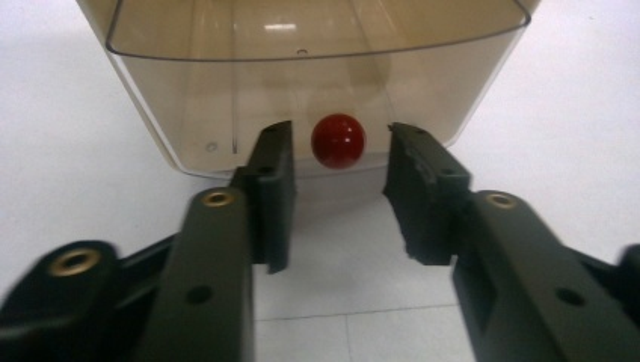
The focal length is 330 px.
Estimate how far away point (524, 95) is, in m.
0.194
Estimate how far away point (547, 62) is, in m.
0.211
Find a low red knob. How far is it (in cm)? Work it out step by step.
Location: (338, 141)
Edges: (338, 113), (338, 169)
Size in the image = 169 − 113 = 56 px
Actual size ≈ 1.7 cm
Distance = focal length × actual size ÷ size in the image = 330 × 1.7 ÷ 56 = 10.0 cm
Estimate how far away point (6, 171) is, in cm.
15.7
